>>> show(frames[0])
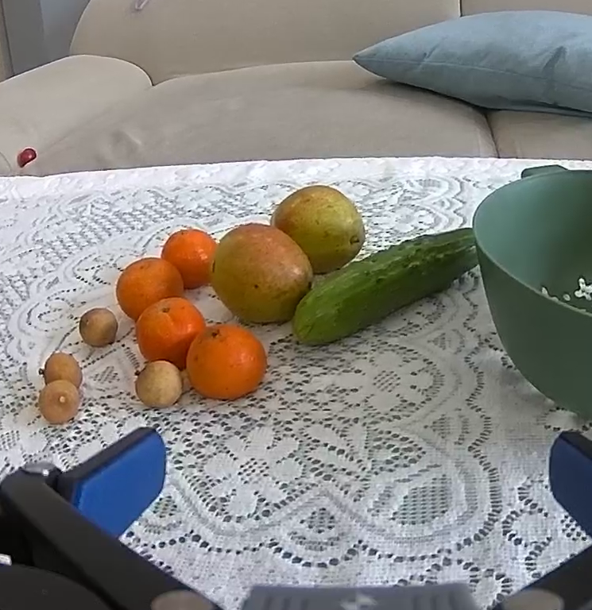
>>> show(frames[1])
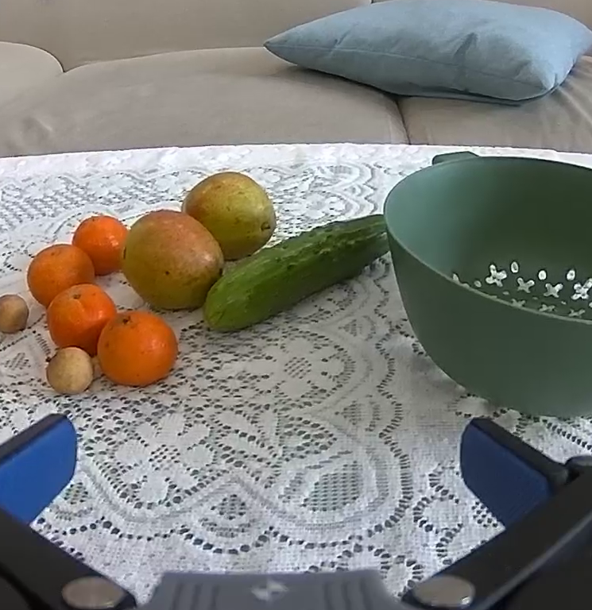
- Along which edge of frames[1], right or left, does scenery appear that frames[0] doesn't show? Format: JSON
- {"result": "right"}
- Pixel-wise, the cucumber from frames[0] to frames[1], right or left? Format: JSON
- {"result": "left"}
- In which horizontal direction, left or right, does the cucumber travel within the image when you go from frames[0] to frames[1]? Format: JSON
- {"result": "left"}
